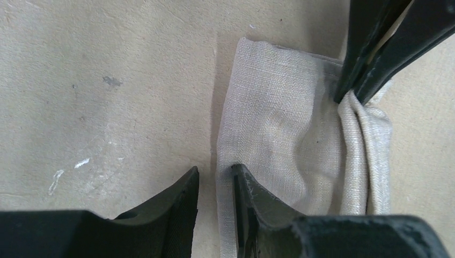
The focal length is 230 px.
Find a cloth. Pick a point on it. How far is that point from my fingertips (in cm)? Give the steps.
Where the fingertips would meet: at (218, 170), depth ≈ 14.8 cm
Cloth: at (310, 142), depth ≈ 15.5 cm
Ahead = object depth − fingertip depth = 15.5 − 14.8 = 0.7 cm
Right of the fingertips ≈ 6.1 cm
Down from the fingertips ≈ -1.7 cm
Straight-line distance = √(ahead² + right² + down²) = √(0.7² + 6.1² + (-1.7)²) = 6.4 cm
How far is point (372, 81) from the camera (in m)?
0.11
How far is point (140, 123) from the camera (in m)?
0.14
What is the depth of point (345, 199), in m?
0.13
